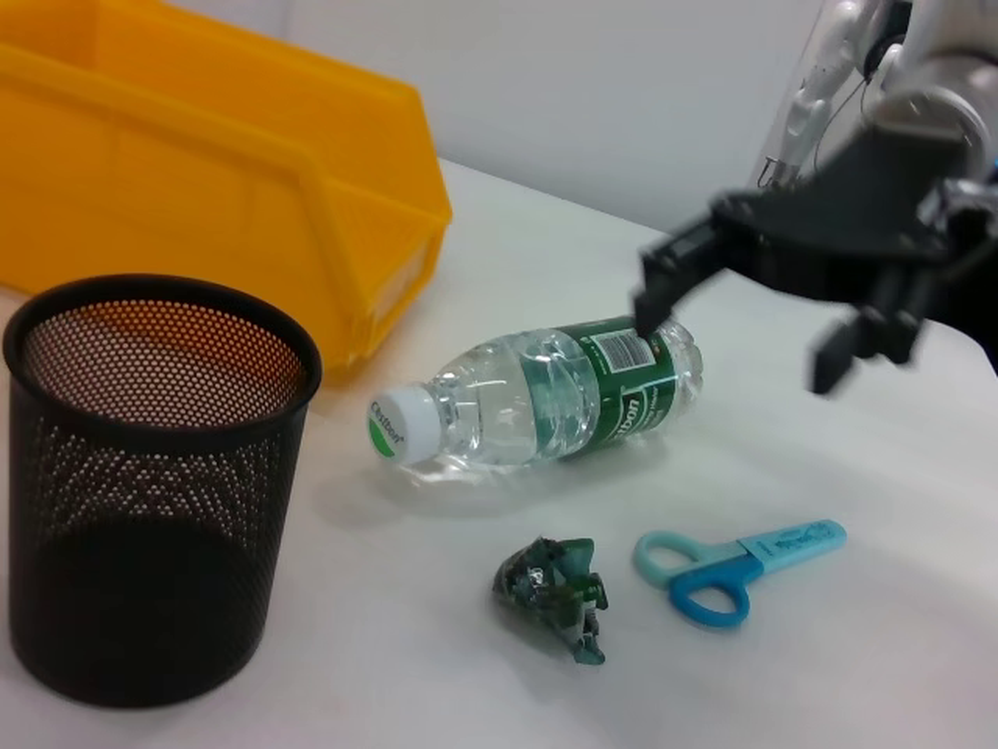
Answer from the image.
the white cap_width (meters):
0.030
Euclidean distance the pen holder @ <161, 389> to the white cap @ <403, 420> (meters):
0.099
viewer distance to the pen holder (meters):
0.303
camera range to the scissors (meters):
0.399
